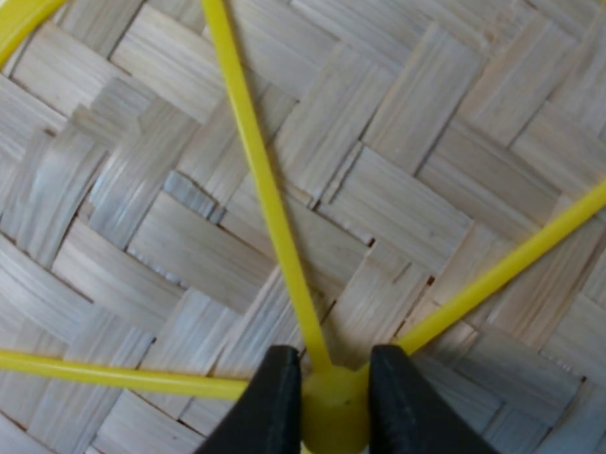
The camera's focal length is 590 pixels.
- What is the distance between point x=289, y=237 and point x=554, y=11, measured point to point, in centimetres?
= 8
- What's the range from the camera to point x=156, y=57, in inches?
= 6
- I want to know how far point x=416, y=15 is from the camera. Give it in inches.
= 5
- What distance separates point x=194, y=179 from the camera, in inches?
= 6
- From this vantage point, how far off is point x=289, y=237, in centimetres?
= 14
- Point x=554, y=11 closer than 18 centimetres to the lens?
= Yes.
